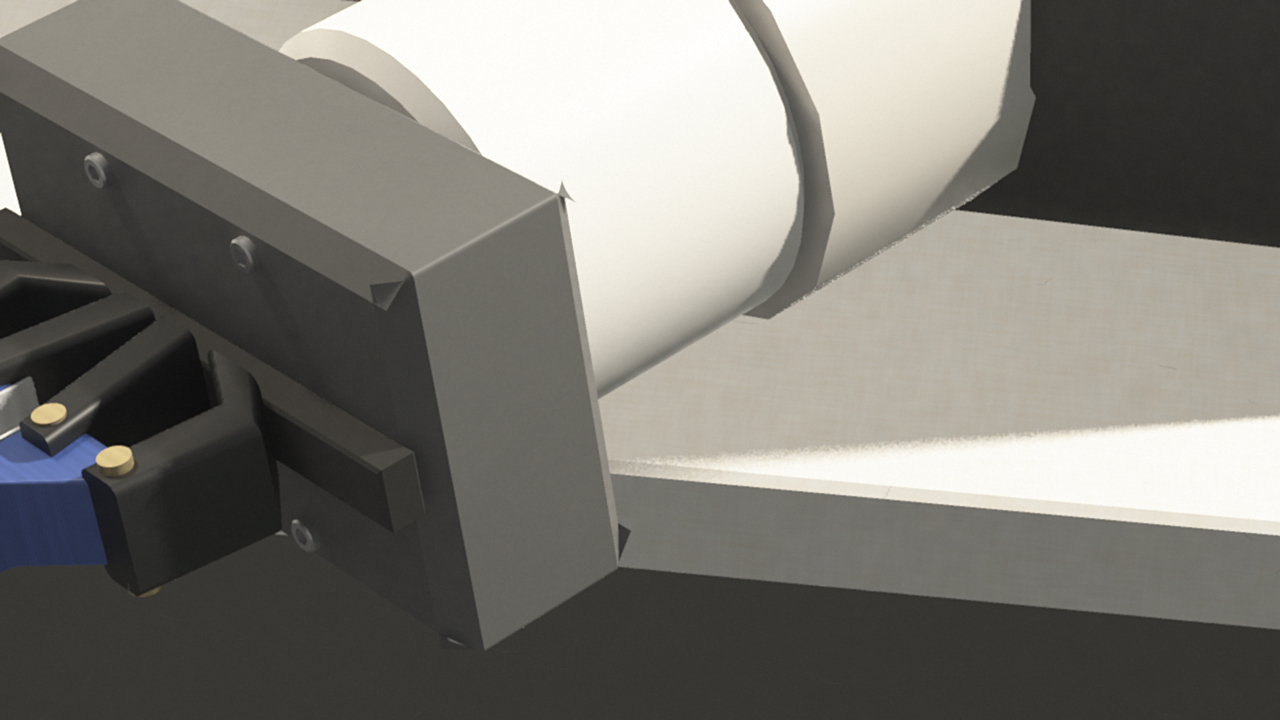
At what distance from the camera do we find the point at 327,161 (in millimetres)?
514

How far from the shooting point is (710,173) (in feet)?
1.778

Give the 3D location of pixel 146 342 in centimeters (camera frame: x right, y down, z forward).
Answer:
(-6.5, -0.2, 52.1)

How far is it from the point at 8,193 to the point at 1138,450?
10.24 inches

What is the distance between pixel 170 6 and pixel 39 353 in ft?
0.196

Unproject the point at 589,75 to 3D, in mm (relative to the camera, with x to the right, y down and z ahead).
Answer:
(-7, -38, 535)

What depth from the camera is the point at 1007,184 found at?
1.944 feet

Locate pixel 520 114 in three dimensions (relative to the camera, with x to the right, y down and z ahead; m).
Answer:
(-0.016, -0.033, 0.529)

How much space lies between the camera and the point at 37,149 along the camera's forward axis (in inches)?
21.61

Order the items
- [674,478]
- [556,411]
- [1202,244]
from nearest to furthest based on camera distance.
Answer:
[556,411] → [674,478] → [1202,244]

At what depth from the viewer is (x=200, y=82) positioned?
0.536 m

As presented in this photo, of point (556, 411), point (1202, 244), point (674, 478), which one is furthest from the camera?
point (1202, 244)

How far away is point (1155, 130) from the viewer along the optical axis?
57.6 centimetres

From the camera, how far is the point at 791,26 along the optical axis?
54.7 centimetres

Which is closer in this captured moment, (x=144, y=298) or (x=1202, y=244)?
(x=144, y=298)

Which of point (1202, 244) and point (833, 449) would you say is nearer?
point (833, 449)

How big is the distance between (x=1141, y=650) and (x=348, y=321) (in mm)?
1465

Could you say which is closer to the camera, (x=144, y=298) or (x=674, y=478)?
(x=144, y=298)

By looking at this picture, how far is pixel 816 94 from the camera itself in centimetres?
54.8

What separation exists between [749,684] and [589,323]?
1.384 m

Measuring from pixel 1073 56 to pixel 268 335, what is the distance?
5.05 inches

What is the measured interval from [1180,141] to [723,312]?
0.239 ft

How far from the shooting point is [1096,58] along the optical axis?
0.570 metres
